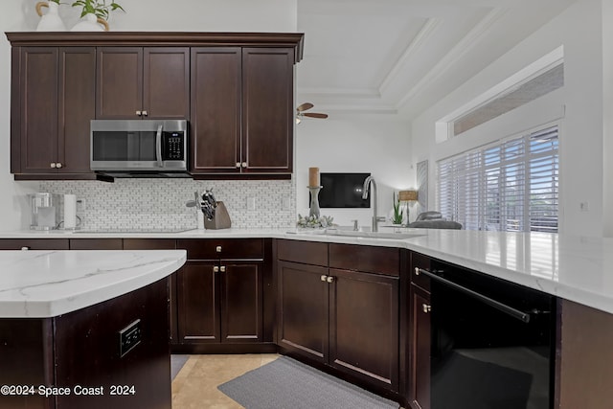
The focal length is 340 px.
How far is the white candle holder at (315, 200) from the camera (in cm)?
280.5
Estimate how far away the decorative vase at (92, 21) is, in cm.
278.7
